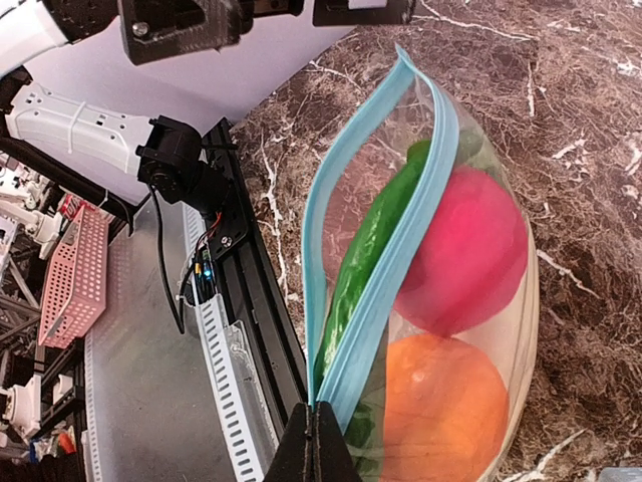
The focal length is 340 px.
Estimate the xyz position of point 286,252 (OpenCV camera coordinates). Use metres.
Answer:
(-0.028, 0.012, 0.383)

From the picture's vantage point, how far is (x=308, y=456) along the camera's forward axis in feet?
0.227

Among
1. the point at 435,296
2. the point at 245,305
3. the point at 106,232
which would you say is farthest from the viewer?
the point at 106,232

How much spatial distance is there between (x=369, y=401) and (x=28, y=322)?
12.119ft

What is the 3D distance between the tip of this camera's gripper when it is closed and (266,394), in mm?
250

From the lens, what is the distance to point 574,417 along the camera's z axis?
170mm

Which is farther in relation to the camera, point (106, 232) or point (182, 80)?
point (106, 232)

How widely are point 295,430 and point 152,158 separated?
0.363m

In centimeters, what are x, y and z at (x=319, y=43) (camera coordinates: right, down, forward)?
(1.4, -35.1, 54.2)

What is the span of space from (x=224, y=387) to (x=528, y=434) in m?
0.302

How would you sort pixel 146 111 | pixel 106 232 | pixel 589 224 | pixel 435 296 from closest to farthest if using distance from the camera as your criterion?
pixel 435 296
pixel 589 224
pixel 146 111
pixel 106 232

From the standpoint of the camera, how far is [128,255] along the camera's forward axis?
0.614 meters

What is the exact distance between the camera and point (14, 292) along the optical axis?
8.721 ft

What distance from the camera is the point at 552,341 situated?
202 millimetres

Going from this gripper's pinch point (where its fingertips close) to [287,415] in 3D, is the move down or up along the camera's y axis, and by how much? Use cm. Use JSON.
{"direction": "down", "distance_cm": 11.2}

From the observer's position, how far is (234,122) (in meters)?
0.628

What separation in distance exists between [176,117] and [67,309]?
42.1 centimetres

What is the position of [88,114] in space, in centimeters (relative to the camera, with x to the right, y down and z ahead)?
(-26.6, -15.1, 33.1)

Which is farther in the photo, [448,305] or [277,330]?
[277,330]

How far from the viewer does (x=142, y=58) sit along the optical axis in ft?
0.412

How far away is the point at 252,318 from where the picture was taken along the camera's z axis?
36.8 centimetres

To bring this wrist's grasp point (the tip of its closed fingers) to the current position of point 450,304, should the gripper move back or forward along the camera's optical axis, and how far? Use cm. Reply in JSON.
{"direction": "forward", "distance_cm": 2.1}

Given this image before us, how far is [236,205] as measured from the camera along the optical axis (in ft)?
1.506

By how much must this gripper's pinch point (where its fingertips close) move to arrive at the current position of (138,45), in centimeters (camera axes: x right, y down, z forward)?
(-7.6, -13.7, 2.7)

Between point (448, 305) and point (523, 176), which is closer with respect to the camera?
point (448, 305)

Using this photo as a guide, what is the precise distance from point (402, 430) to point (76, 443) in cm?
72.5

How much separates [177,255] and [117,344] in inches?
8.00
